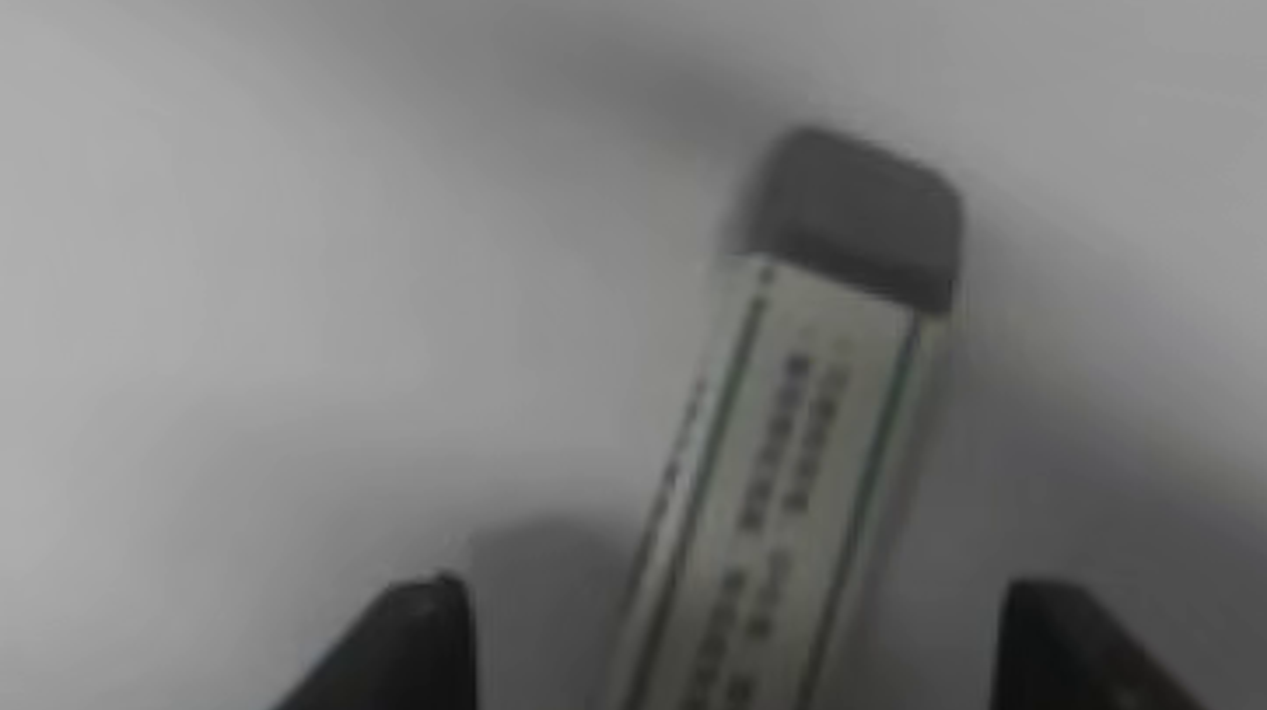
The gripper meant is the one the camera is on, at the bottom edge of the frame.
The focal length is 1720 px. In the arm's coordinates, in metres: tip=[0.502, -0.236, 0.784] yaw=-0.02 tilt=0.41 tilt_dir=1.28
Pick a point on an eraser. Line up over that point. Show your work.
Eraser: at (761, 582)
Spot straight below the gripper: (724, 690)
Offset right in the image ≈ 0.003 m
Offset up in the image ≈ 0.007 m
Image right, in the arm's axes = (cos(yaw), sin(yaw)) = (cos(-0.02), sin(-0.02)) = (1.000, -0.020)
Image up, in the arm's axes = (-sin(yaw), cos(yaw)) = (0.020, 1.000)
Move = offset right × image right + offset up × image up = 0.003 × (1.000, -0.020) + 0.007 × (0.020, 1.000) = (0.003, 0.007) m
Goal = tip + move = (0.502, -0.236) + (0.003, 0.007) = (0.505, -0.229) m
Length of the move = √(0.003² + 0.007²) = 0.008 m
Lined up already (within 0.02 m)? 0.008 < 0.02, so yes
